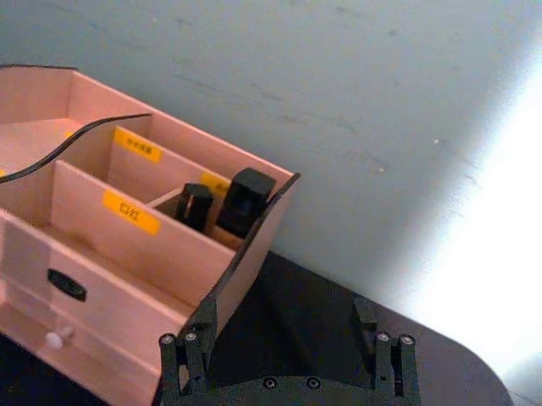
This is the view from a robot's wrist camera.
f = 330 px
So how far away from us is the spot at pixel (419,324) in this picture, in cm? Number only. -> 41.9
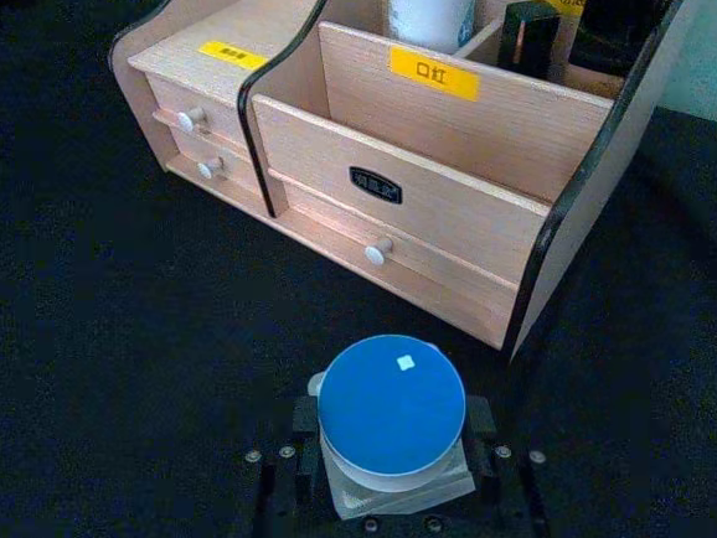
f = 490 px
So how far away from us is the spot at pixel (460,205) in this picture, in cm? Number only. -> 20.4
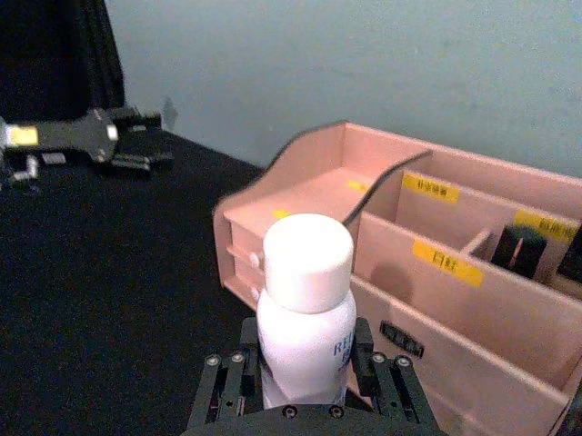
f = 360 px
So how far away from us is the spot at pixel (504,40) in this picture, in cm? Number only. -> 34.1
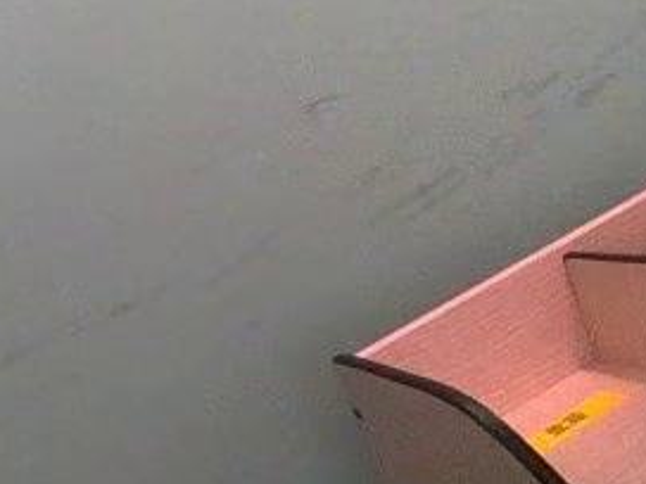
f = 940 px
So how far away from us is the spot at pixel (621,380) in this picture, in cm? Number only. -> 47.8
